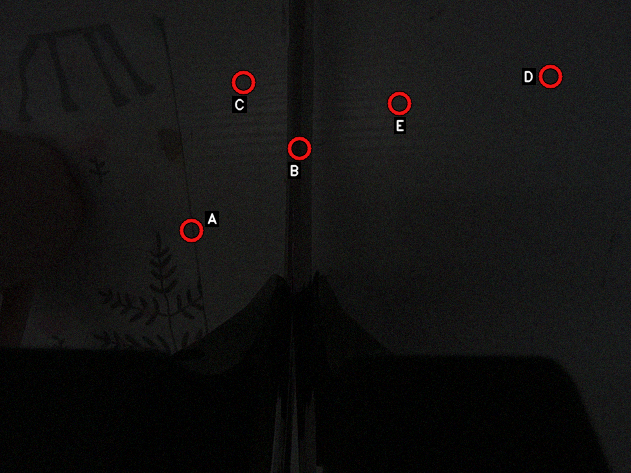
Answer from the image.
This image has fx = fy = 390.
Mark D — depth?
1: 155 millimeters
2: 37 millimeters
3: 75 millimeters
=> 1
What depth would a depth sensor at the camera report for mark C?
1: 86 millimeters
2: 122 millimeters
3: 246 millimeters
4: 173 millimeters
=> 4
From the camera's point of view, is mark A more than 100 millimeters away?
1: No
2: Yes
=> 2
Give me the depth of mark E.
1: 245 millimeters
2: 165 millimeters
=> 2
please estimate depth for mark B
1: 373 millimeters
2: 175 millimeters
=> 2
